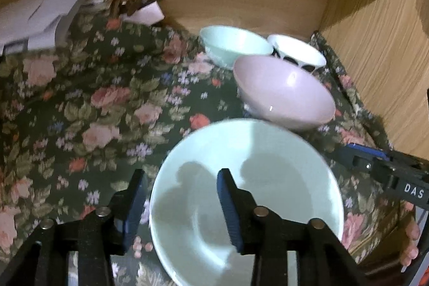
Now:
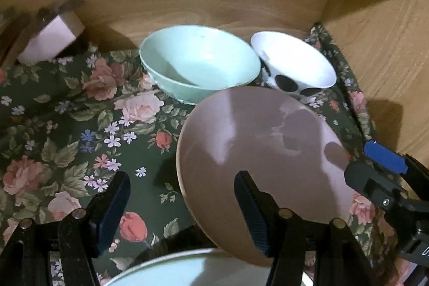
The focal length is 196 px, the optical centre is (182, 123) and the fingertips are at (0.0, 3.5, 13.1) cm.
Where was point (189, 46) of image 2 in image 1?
[227, 38]
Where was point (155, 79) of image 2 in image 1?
[210, 49]
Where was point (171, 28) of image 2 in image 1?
[216, 26]
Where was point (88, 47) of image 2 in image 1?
[165, 27]
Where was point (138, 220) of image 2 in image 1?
[203, 117]
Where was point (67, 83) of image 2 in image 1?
[156, 42]
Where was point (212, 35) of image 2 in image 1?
[242, 34]
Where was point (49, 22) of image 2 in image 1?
[148, 4]
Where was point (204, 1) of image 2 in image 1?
[238, 10]
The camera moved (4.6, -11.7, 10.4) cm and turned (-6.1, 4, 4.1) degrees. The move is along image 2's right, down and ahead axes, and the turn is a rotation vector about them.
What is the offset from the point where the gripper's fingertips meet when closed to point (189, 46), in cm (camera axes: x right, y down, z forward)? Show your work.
Match in image 1: (227, 38)
Lens distortion: too large to triangulate
Estimated depth ≈ 26.8 cm
Right of the camera ≈ 0.9 cm
Down from the camera ≈ -11.2 cm
Offset = (right, down, depth) - fingertips = (0.9, -11.2, 26.8) - (0.0, 3.5, 13.1) = (0.9, -14.7, 13.7) cm
Between the fingers? no
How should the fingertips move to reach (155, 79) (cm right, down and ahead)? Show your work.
Match in image 1: (210, 49)
Lens distortion: too large to triangulate
Estimated depth ≈ 20.1 cm
Right of the camera ≈ -2.8 cm
Down from the camera ≈ -4.7 cm
Offset = (right, down, depth) - fingertips = (-2.8, -4.7, 20.1) - (0.0, 3.5, 13.1) = (-2.8, -8.2, 7.0) cm
Between the fingers? no
